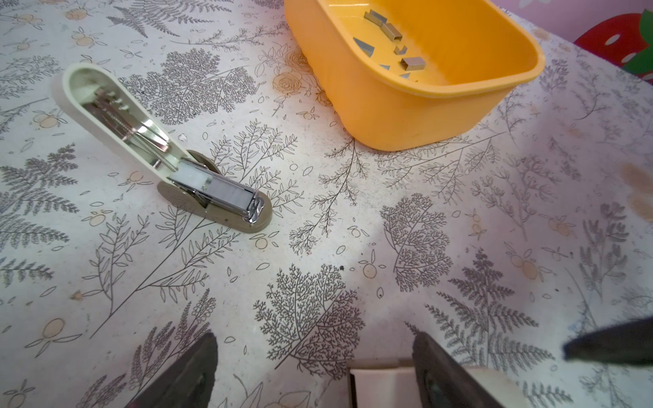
The yellow bowl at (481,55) is located 27.4 cm from the end effector's fingertips.
